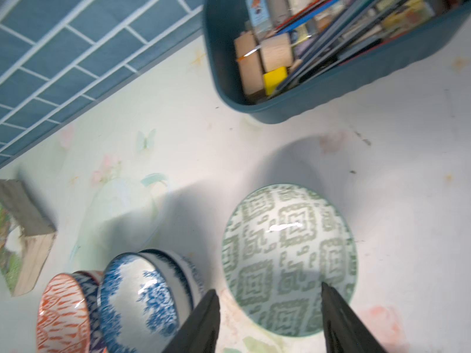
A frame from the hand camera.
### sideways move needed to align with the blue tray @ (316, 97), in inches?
right: 2.0 inches

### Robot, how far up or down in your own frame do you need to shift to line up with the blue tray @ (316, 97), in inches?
up: 2.7 inches

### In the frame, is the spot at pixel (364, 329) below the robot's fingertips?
yes

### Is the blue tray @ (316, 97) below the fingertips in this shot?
no

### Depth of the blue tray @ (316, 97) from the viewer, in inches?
~8.1 inches

